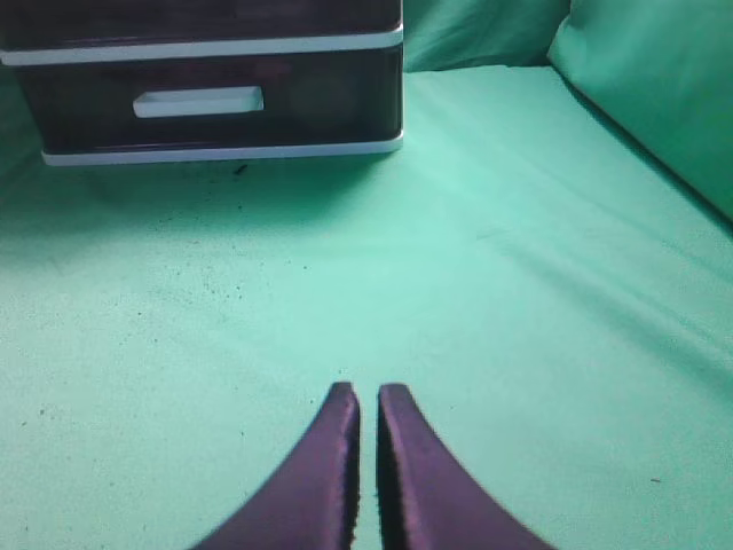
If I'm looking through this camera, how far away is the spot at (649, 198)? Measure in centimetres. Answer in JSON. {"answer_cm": 41.3}
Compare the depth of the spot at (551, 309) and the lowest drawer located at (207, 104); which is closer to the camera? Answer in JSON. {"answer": "spot at (551, 309)"}
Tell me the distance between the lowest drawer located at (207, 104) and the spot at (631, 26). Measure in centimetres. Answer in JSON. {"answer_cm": 35.8}
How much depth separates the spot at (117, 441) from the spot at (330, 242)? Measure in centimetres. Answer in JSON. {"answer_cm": 12.0}
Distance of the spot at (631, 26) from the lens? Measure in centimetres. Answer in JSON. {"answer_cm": 47.6}
